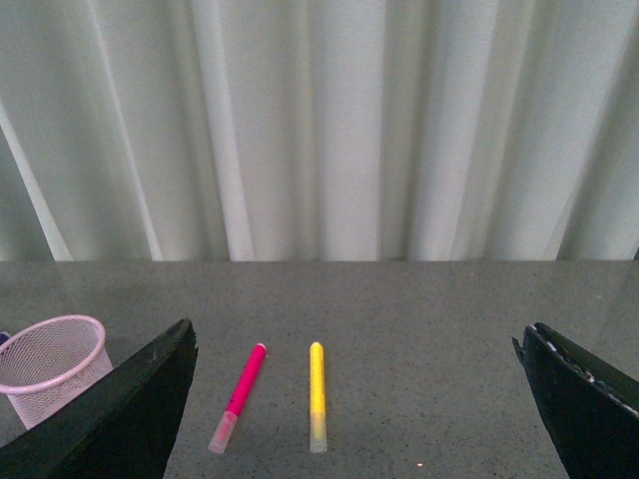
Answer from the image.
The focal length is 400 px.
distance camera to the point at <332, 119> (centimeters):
55
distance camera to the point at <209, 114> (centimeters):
56
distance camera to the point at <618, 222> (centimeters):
63
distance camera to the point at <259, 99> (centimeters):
53
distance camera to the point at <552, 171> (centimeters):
58
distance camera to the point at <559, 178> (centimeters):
59
